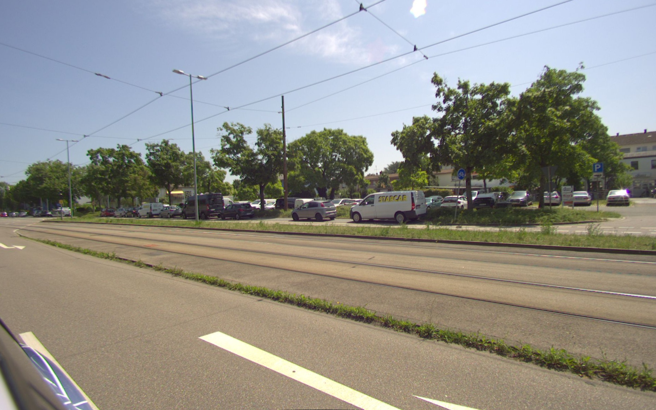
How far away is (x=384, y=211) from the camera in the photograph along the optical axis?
2108 cm

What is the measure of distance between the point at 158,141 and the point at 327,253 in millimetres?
42929

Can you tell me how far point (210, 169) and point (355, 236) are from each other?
101ft

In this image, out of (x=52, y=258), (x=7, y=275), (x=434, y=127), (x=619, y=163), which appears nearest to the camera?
(x=7, y=275)

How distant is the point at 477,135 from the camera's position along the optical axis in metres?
20.4

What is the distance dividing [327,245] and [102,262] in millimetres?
6344

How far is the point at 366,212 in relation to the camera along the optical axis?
865 inches

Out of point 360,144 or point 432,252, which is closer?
point 432,252

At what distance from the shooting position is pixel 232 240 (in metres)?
13.3

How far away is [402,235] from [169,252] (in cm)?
747

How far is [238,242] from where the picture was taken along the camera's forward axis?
40.1 ft

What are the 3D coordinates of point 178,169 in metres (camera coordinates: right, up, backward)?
(-16.96, 3.94, -39.94)

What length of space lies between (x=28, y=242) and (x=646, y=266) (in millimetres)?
22117

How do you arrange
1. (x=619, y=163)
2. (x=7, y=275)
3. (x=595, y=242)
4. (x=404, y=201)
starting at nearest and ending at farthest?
(x=7, y=275)
(x=595, y=242)
(x=404, y=201)
(x=619, y=163)

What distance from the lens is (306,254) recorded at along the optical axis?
9240 mm

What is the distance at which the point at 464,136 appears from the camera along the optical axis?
20243mm

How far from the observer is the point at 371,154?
59.2 metres

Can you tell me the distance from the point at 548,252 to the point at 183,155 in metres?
45.1

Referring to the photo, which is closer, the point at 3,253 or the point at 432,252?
the point at 432,252

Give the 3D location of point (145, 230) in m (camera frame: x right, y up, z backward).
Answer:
(-10.85, -1.57, -20.85)

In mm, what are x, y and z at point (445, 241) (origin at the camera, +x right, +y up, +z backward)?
(3717, -1111, -10310)

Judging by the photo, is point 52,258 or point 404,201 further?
point 404,201

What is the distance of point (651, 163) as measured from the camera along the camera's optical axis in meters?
58.9
